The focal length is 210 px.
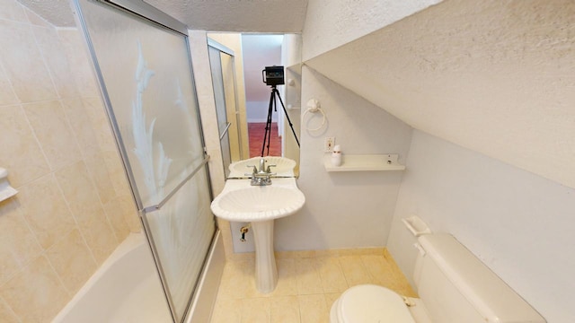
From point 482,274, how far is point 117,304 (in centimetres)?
201

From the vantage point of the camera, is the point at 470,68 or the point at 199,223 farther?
the point at 199,223

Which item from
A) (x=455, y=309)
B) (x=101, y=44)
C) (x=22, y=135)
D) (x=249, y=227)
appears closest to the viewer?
(x=101, y=44)

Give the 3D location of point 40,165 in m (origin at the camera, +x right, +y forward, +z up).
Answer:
(-1.23, 1.04, -0.02)

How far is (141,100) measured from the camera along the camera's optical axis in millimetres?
821

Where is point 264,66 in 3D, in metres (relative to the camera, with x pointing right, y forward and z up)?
(-0.14, 1.31, 0.59)

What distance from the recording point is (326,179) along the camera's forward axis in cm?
153

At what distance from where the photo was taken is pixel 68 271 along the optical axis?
1147 mm

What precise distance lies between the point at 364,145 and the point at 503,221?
2.57 ft

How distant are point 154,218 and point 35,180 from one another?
26.9 inches

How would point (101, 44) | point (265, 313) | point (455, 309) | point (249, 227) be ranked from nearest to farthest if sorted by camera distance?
point (101, 44), point (455, 309), point (265, 313), point (249, 227)

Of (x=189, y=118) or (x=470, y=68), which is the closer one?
(x=470, y=68)

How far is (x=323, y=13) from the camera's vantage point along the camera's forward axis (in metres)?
0.77

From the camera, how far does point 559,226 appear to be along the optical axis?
26.3 inches

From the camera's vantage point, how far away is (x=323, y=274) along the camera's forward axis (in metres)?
1.63

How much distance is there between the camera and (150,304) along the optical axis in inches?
55.9

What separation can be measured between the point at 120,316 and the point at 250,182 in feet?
3.82

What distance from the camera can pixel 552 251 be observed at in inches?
27.0

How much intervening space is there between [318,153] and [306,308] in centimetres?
104

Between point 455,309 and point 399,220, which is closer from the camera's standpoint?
point 455,309

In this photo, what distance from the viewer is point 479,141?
70cm

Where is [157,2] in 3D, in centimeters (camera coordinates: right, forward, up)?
(-59, 96, 73)

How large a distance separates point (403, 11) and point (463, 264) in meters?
1.04
